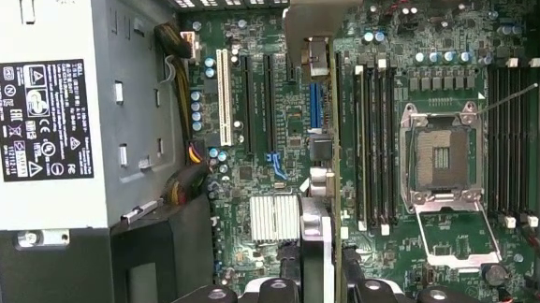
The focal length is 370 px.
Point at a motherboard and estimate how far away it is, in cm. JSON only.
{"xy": [425, 62], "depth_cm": 33.6}
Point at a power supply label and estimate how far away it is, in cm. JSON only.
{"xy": [42, 97], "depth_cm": 19.7}
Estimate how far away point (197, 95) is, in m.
0.332
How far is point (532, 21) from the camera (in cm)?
33.4
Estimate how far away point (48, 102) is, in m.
0.197
